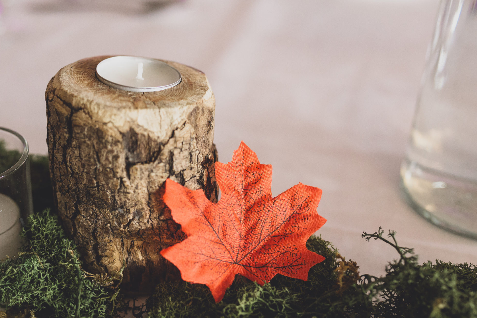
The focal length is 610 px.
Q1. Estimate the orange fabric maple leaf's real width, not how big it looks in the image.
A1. 7.0 centimeters

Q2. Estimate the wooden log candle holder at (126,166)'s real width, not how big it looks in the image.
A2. 6.6 centimeters

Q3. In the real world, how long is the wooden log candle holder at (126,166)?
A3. 9.5 centimeters

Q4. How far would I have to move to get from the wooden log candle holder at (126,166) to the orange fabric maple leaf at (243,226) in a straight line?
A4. 5.8 centimeters

